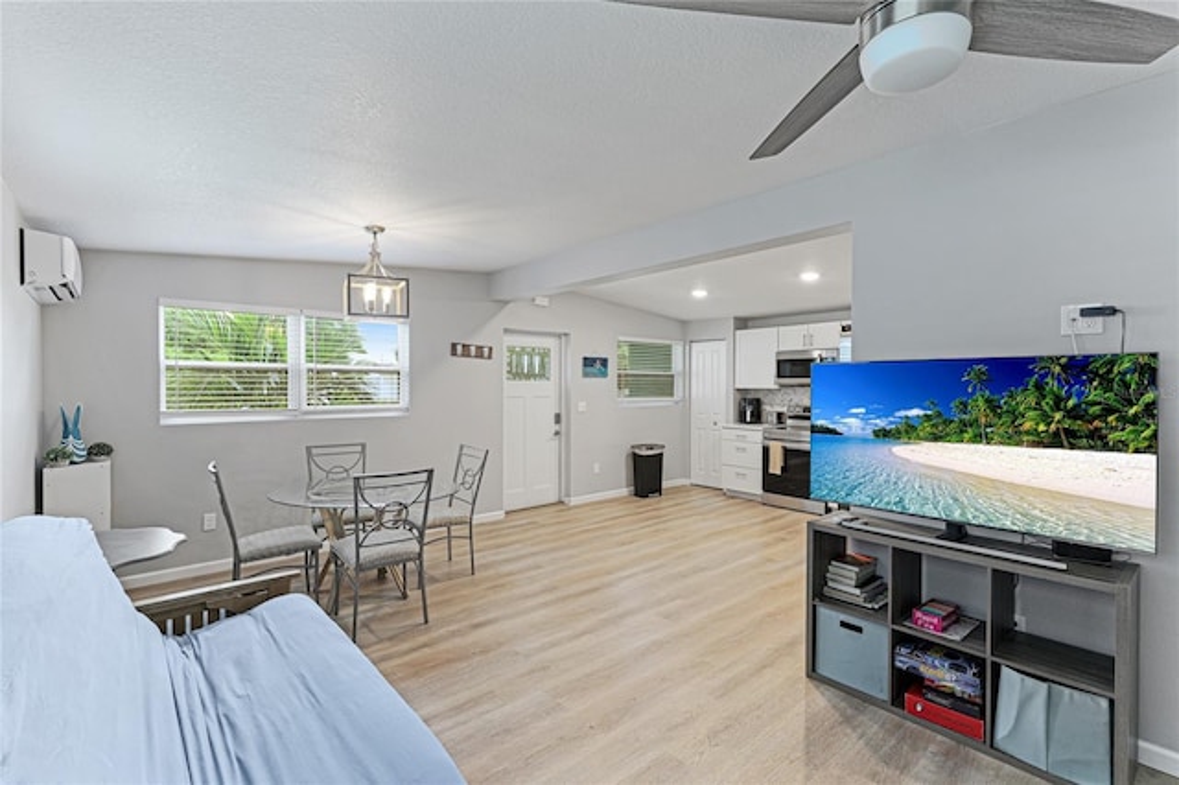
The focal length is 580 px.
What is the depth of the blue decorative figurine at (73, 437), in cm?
373.3
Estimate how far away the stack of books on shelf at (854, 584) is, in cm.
269.5
